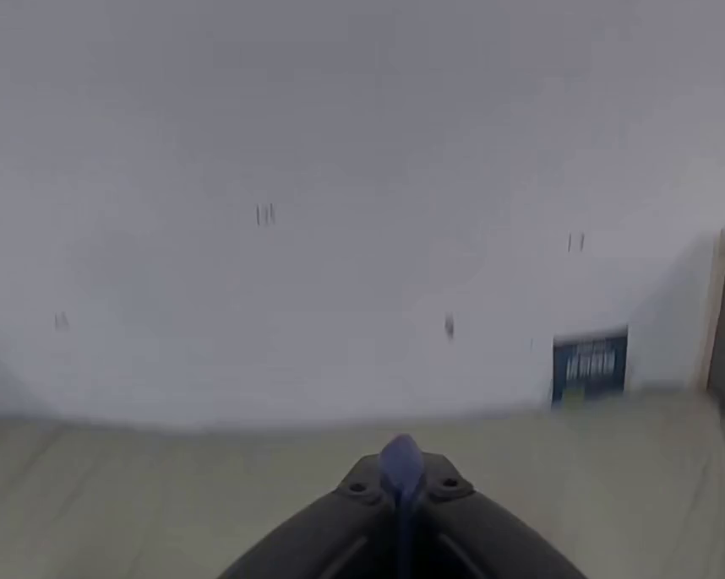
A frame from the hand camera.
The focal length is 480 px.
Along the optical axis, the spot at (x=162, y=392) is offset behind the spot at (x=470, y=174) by 30.7 cm.
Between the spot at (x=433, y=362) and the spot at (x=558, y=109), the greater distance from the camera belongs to the spot at (x=433, y=362).
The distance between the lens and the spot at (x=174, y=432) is 109.5 cm.
